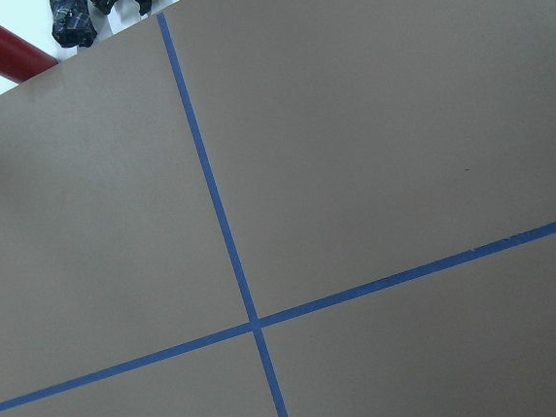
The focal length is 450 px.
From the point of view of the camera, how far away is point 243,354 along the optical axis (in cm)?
48.3

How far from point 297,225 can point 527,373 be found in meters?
0.255

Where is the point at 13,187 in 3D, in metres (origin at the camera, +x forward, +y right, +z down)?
(0.585, -0.347, -0.028)

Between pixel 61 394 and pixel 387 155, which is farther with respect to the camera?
pixel 61 394

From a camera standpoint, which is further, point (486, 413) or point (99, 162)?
point (99, 162)

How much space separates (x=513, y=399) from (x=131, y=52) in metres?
0.563

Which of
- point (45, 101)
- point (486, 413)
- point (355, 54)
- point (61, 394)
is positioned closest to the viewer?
point (486, 413)

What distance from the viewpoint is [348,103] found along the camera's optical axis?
19.09 inches

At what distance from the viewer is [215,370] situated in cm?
48.8

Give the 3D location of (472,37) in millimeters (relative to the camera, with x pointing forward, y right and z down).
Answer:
(460, 196, -172)

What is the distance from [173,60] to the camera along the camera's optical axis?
1.790 ft

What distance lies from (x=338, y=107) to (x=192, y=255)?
0.229 metres

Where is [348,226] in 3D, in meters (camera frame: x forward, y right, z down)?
(0.470, 0.073, 0.019)

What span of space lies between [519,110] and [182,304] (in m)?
0.402

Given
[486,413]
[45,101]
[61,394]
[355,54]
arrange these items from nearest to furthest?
[486,413]
[355,54]
[61,394]
[45,101]

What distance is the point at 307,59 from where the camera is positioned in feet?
1.648

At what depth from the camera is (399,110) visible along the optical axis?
1.544ft

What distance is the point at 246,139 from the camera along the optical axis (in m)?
0.510

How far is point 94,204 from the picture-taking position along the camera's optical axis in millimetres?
550

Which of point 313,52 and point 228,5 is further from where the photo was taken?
point 228,5

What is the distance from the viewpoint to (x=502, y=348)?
1.382ft

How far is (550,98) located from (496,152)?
70 millimetres

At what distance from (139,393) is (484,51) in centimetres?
51.9
